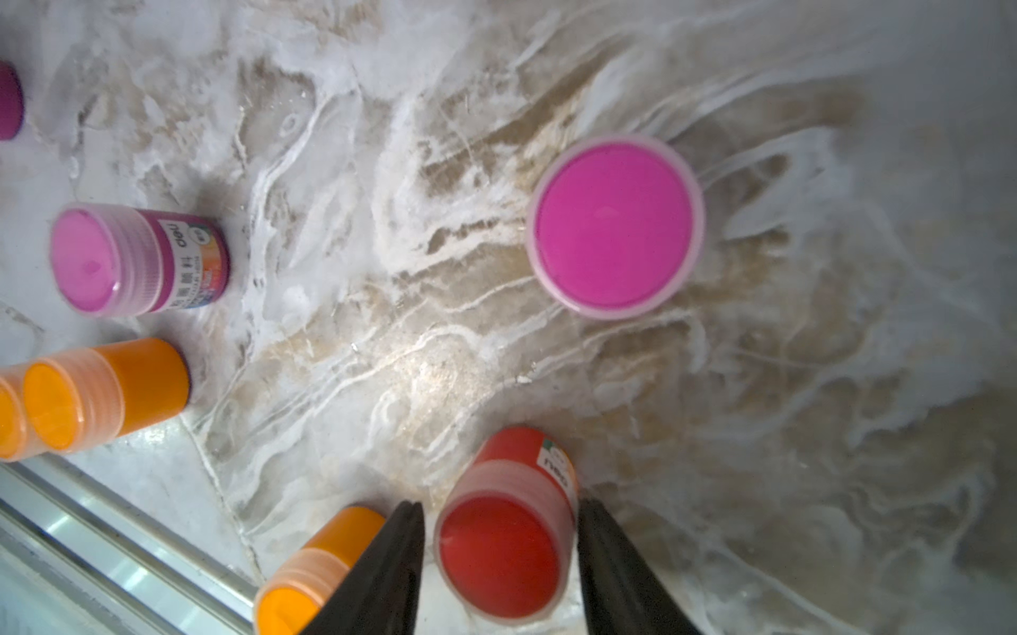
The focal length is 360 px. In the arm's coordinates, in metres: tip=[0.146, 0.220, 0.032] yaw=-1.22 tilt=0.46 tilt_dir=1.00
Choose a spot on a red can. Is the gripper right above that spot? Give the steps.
Red can: pixel (500, 562)
Where the gripper would land: (503, 518)
Offset right in the image ≈ 0.003 m
Offset up in the image ≈ 0.000 m
Image right, in the arm's axes = (cos(yaw), sin(yaw)) = (cos(-1.22), sin(-1.22)) = (0.344, -0.939)
Image up, in the arm's axes = (-sin(yaw), cos(yaw)) = (0.939, 0.344)
Move = offset right × image right + offset up × image up = 0.003 × (0.344, -0.939) + 0.000 × (0.939, 0.344) = (0.001, -0.003) m
Goal = tip + move = (0.146, 0.220) + (0.001, -0.003) = (0.147, 0.217) m
Distance to move = √(0.001² + (-0.003)²) = 0.003 m
Lined up (within 0.02 m)? 0.003 < 0.02, so yes
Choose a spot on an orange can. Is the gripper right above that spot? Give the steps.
Orange can: pixel (312, 571)
Where the gripper would land: (503, 518)
Offset right in the image ≈ -0.057 m
Offset up in the image ≈ -0.022 m
Image right, in the arm's axes = (cos(yaw), sin(yaw)) = (cos(-1.22), sin(-1.22)) = (0.344, -0.939)
Image up, in the arm's axes = (-sin(yaw), cos(yaw)) = (0.939, 0.344)
Move = offset right × image right + offset up × image up = -0.057 × (0.344, -0.939) + (-0.022) × (0.939, 0.344) = (-0.040, 0.046) m
Goal = tip + move = (0.146, 0.220) + (-0.040, 0.046) = (0.106, 0.266) m
Distance to move = √((-0.040)² + 0.046²) = 0.061 m
Lined up (within 0.02 m)? 0.061 ≥ 0.02, so no
